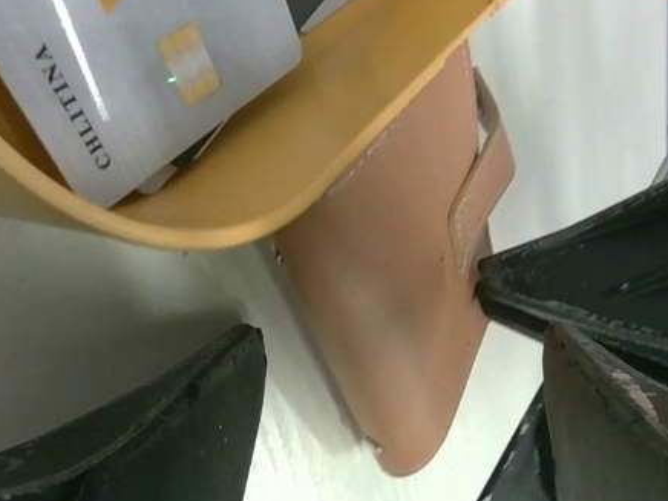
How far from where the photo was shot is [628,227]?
7.26 inches

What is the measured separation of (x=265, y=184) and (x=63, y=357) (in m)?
0.049

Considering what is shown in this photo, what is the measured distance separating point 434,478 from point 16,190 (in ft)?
0.669

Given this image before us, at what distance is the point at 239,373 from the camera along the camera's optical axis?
130mm

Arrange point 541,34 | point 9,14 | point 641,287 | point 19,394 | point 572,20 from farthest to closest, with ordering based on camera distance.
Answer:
point 572,20 → point 541,34 → point 641,287 → point 19,394 → point 9,14

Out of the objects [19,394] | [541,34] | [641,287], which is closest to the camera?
[19,394]

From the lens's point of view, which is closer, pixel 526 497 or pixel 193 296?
pixel 193 296

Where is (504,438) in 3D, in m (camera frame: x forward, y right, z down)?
(0.294, 0.078, 0.086)

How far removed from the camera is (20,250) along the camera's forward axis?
0.111 metres

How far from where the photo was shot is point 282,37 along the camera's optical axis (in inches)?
4.87

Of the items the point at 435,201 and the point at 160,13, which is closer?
the point at 160,13

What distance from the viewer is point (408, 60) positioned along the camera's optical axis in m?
0.126

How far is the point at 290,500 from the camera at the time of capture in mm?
173

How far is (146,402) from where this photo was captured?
101mm

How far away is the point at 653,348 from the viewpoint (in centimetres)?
16.4

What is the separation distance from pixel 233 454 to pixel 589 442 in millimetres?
63

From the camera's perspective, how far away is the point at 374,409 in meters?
0.167

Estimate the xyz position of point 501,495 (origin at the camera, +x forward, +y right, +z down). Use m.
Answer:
(0.293, 0.077, 0.112)

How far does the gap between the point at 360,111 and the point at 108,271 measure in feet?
0.177

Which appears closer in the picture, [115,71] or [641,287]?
[115,71]

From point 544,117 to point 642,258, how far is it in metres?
0.127

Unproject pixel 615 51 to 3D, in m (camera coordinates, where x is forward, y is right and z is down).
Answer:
(0.370, 0.164, -0.116)

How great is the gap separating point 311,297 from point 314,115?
44 millimetres
